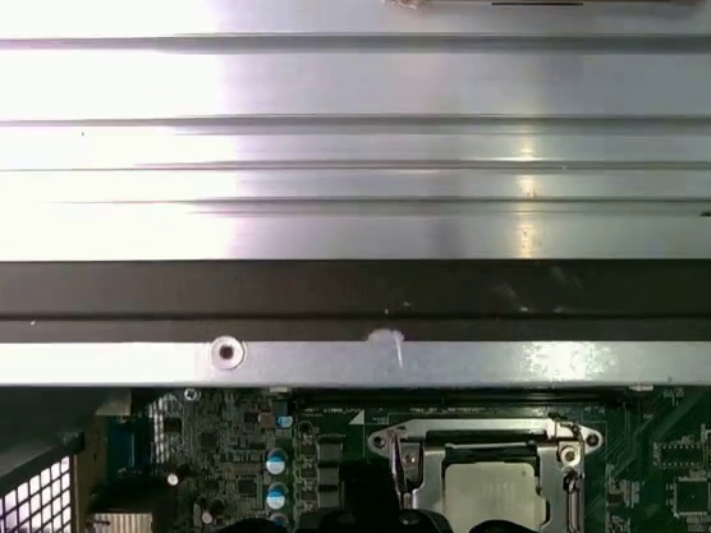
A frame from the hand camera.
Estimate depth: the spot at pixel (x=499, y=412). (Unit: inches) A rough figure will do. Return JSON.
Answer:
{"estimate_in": 9}
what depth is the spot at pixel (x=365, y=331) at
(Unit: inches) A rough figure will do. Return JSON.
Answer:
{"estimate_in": 3}
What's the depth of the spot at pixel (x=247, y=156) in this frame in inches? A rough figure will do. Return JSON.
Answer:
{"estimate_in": 10}
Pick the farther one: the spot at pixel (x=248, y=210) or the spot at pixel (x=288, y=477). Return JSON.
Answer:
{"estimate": "spot at pixel (x=248, y=210)"}
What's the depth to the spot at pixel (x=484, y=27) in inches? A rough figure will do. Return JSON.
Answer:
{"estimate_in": 10}
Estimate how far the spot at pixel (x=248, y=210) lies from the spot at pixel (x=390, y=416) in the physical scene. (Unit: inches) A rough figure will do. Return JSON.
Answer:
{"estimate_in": 5}
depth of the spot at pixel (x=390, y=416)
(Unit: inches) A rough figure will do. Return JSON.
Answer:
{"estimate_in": 9}
